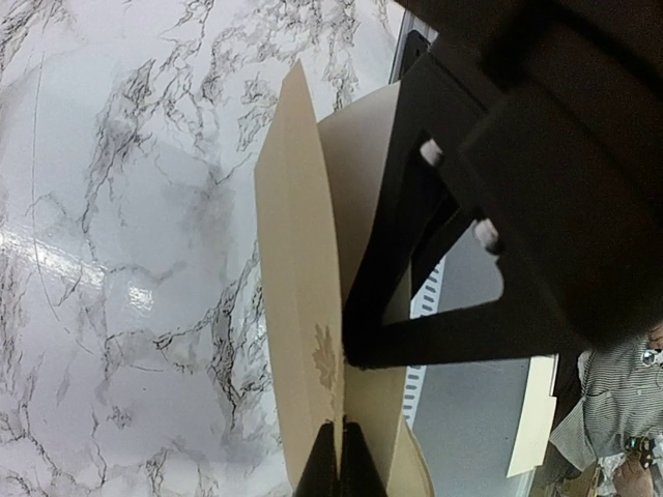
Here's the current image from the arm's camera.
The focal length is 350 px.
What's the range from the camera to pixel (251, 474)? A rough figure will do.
The camera is separated from pixel (251, 474) by 23cm.

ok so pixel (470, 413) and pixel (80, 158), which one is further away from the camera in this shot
Depth comparison of pixel (470, 413) and pixel (80, 158): the farther is pixel (470, 413).

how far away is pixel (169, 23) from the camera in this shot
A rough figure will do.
Pixel (169, 23) lies at roughly 21cm from the camera.

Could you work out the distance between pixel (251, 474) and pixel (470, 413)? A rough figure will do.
Straight-line distance, pixel (251, 474) to pixel (470, 413): 30cm.

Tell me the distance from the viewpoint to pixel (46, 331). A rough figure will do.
From where the picture was taken, pixel (46, 331) is about 16cm away.

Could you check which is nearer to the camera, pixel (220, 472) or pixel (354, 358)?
From the camera's viewpoint, the closer of pixel (220, 472) and pixel (354, 358) is pixel (354, 358).

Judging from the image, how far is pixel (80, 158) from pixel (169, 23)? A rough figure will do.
The straight-line distance between pixel (80, 158) and pixel (169, 23) is 13cm.

